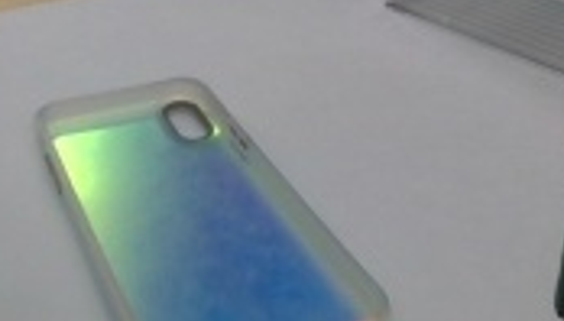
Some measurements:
Operator: Could you estimate how far the spot at <306, 270> is from the camera? [millimetres] Write numbers in words.
Robot: two hundred twenty millimetres
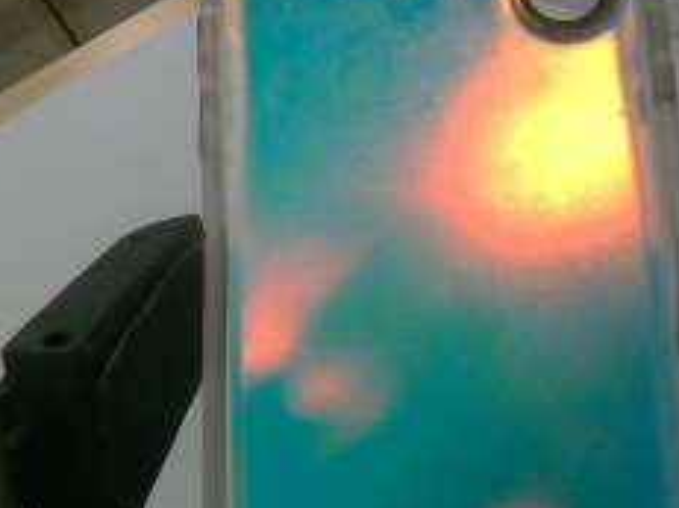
Operator: Could you estimate how far the spot at <548, 69> is from the camera? [millimetres] Write numbers in words.
Robot: eighty-two millimetres
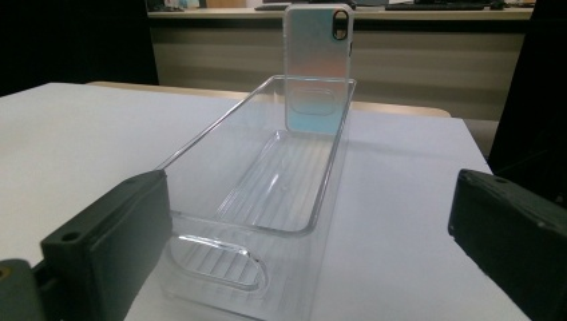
Operator: Could you estimate how far the spot at <395, 246> is from the camera? [millimetres] Write numbers in words.
Robot: two hundred twelve millimetres
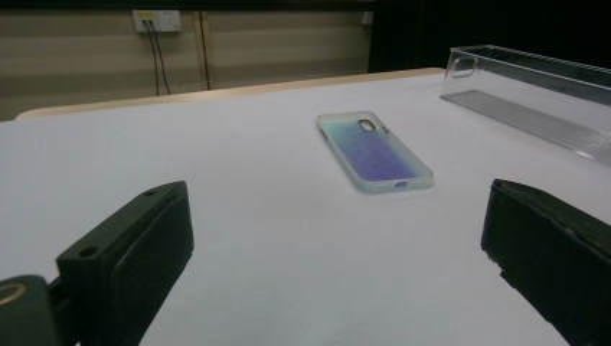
Operator: Could you estimate how far the spot at <522, 97> is from the camera? [millimetres] Write numbers in words.
Robot: three hundred eighty millimetres
